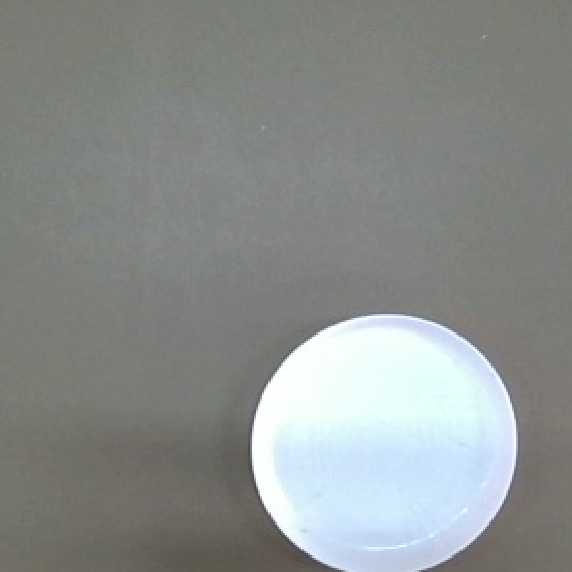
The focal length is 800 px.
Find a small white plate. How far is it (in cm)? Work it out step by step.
Position in the image: (383, 424)
Edge pixels: (292, 537), (478, 352)
Apparent span = √((478 - 292)² + (537 - 352)²) = 262 px
True span ≈ 18.3 cm
Distance from the camera = focal length × true span / apparent span = 800 × 18.3 / 262 = 55.9 cm
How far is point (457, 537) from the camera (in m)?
0.57
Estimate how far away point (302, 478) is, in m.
0.57
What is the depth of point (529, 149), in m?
0.55
